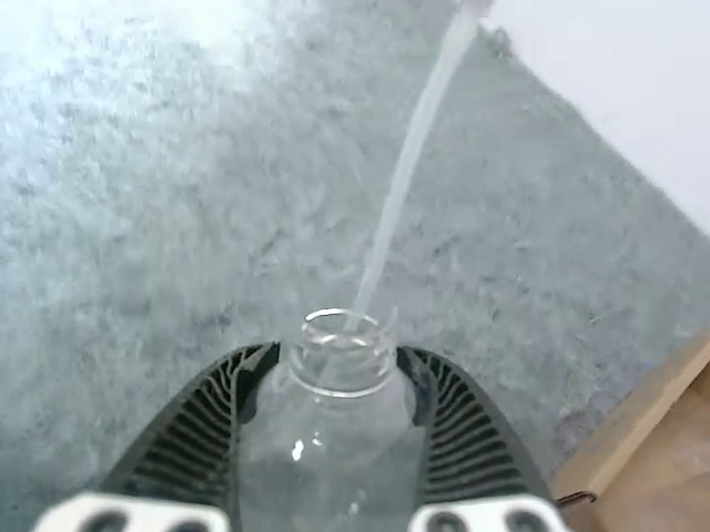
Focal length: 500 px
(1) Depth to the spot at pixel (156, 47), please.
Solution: ~12.9 inches.
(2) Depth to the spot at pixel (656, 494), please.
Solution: ~9.1 inches.
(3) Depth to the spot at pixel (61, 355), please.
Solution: ~7.7 inches.
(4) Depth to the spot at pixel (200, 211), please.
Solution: ~10.1 inches.
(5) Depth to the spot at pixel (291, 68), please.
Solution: ~14.1 inches.
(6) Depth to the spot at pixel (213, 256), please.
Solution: ~9.5 inches.
